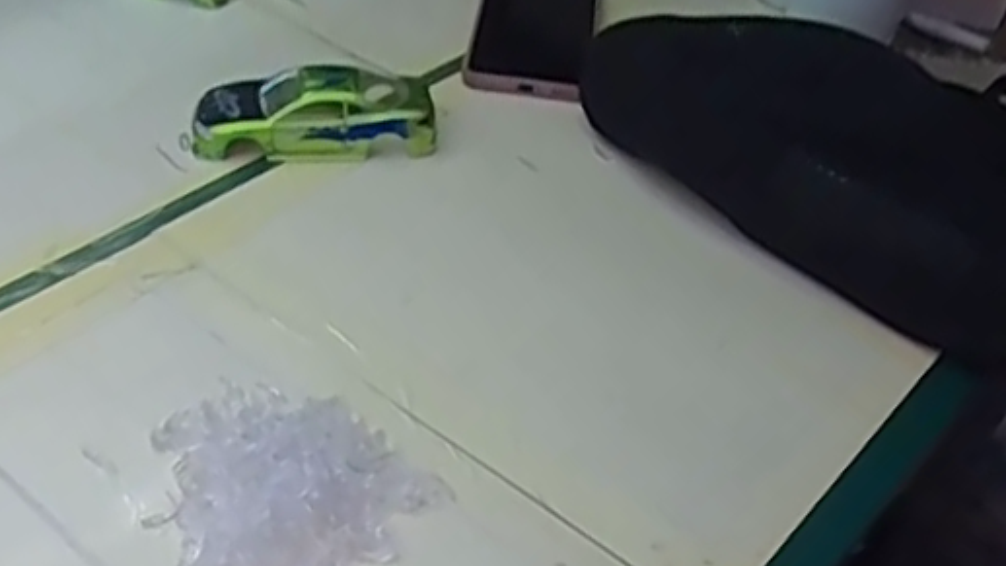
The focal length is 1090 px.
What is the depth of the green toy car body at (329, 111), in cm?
59.1
